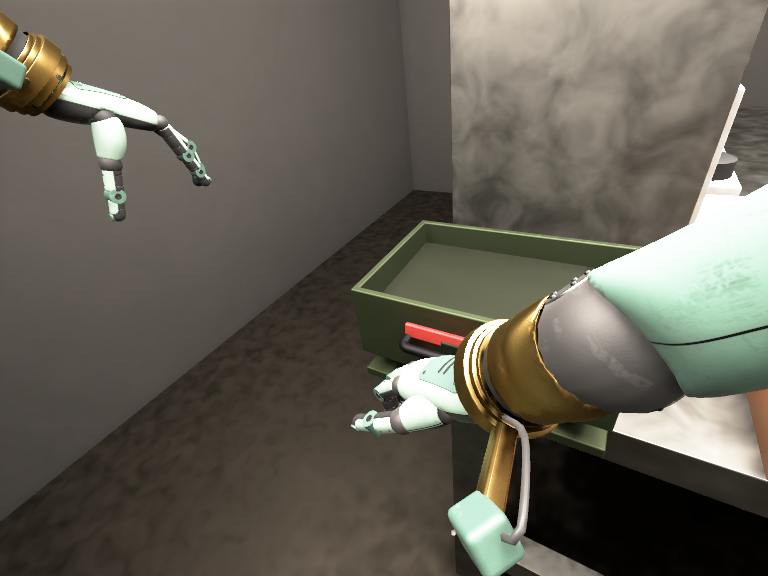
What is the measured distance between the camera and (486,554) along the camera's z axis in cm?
13.1

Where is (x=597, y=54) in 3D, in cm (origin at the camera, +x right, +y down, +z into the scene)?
(21.6, -23.6, 37.7)

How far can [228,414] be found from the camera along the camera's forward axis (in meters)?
1.34

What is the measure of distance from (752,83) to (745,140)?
47.78 inches

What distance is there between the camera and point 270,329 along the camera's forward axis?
171.8 cm

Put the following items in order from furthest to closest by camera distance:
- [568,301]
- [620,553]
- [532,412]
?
[620,553], [532,412], [568,301]

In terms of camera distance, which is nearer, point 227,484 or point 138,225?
point 227,484

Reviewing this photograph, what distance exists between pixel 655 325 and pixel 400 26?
9.317ft

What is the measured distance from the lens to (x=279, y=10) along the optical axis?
1592 millimetres

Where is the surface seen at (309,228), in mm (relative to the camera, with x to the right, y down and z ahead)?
(-405, -323, 2025)

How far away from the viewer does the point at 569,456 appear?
3.494 feet

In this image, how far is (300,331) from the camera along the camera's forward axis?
1.68m

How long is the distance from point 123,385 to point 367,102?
6.300 ft

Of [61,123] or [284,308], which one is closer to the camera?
[61,123]

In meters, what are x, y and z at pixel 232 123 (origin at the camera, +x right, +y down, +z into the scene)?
(-0.612, -0.665, 1.506)

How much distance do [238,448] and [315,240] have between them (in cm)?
117.9

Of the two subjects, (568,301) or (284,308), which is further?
(284,308)

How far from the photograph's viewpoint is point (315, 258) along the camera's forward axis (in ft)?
6.95

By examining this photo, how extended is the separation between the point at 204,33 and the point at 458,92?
1.33 meters

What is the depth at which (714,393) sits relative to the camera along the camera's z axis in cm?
10.9

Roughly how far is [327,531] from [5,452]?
0.97m

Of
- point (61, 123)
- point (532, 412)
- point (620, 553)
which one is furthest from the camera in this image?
point (61, 123)

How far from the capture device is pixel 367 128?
2.30 meters
